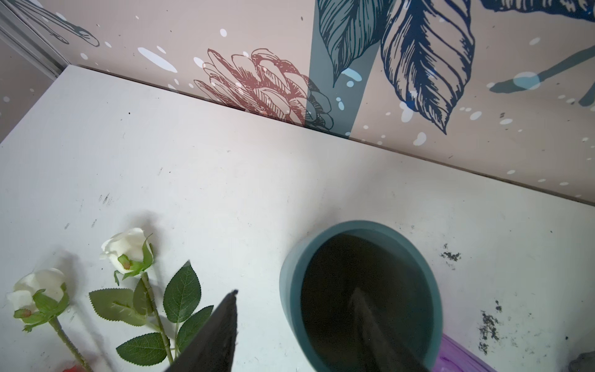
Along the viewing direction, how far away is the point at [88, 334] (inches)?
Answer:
Estimated at 10.8 in.
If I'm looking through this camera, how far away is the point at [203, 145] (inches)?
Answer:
That's 14.6 in.
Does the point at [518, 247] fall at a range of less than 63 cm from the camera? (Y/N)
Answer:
Y
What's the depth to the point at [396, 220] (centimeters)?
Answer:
I'd say 32.7 cm.
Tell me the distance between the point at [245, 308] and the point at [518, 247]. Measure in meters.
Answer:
About 0.411 m.
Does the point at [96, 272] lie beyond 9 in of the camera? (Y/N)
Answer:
Y
